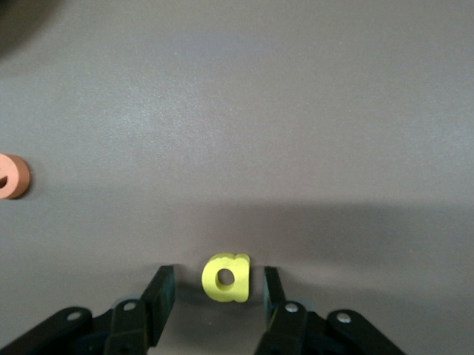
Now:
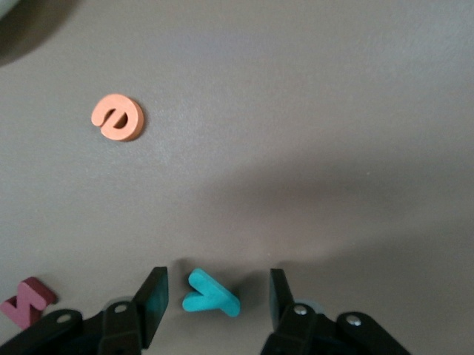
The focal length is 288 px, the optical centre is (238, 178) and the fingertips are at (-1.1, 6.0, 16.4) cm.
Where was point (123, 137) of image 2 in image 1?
[5, 195]
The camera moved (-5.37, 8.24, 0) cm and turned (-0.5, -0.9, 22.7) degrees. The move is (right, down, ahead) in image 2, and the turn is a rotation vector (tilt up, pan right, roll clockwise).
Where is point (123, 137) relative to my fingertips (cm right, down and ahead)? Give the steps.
Match in image 1: (5, 195)
Lens distortion: small
With the camera's turn undone = (5, 195) rotated by (0.5, 0.9, -22.7) degrees = (36, 279)
Shift in y = 279 - 137 = 142 px
Pixels from centre = 279 - 178 = 101 px
Depth = (focal length * move down - pixels from centre * move ahead) / shift = (288 * 8.24 - 101 * 0) / 142 = (2373.12 - 0) / 142 = 2373.12 / 142 = 16.7 cm
Right of the camera = (x - centre x) * depth / focal length = (123 - 238) * 16.7 / 288 = -6.7 cm
Down from the camera = (y - centre y) * depth / focal length = (137 - 178) * 16.7 / 288 = -2.4 cm
From the fingertips = (right, down, depth) - fingertips = (-6.7, -2.4, 16.7) - (-1.1, 6.0, 16.4) = (-5.6, -8.4, 0.3) cm
Between the fingers? no
